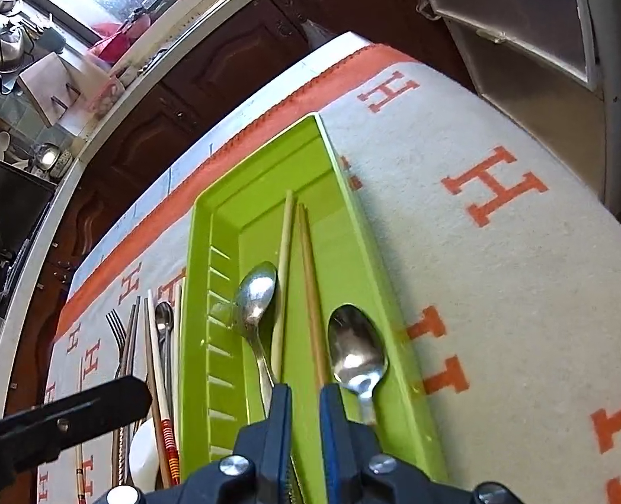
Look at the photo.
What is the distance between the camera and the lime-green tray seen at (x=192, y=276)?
Around 22.1 centimeters.
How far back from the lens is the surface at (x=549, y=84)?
Around 55.8 centimeters.
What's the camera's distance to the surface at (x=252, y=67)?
Around 87.4 centimeters.
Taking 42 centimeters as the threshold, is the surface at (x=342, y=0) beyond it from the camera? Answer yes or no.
Yes.
